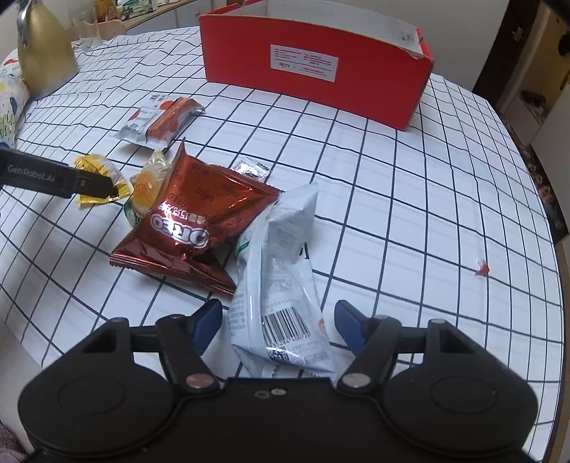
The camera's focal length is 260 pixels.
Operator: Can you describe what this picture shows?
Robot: A black gripper is held over a white tiled surface scattered with crumpled wrappers and packets, with a red box at the back and part of another black gripper at the left.
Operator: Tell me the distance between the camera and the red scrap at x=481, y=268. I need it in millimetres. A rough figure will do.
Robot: 195 mm
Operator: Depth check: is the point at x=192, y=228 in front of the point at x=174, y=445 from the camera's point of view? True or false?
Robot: false
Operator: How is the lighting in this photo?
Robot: The lighting is soft and even, and most things are easy to see.
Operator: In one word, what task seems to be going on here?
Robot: Tidying
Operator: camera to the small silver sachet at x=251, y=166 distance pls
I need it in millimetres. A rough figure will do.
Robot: 235 mm
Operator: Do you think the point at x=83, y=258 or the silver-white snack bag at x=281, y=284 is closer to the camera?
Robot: the silver-white snack bag at x=281, y=284
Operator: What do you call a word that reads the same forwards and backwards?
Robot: A palindrome
